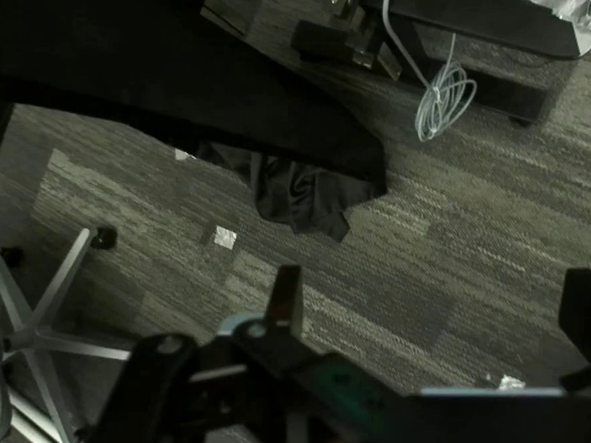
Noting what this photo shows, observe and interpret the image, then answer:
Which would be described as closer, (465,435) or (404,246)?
(465,435)

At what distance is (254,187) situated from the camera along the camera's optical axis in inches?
50.82

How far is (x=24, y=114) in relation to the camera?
1688mm

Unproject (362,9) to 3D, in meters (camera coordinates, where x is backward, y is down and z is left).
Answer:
(-0.441, -0.195, -0.062)

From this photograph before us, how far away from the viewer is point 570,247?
3.437 ft

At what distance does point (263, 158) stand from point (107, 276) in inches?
26.26

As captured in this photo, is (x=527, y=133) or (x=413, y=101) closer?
(x=527, y=133)

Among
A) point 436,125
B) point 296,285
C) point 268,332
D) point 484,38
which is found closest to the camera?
point 268,332

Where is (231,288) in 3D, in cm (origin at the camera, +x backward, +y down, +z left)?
(-140.1, 19.0, 17.9)

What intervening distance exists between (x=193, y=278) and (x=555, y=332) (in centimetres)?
97.5

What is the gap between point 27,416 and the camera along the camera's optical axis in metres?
1.64

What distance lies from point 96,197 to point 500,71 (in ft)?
4.02

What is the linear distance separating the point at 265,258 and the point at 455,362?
567 mm

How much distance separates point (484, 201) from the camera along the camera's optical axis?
1117 mm

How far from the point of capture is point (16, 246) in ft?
5.62

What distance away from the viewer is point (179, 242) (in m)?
1.46

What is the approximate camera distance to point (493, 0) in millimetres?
381
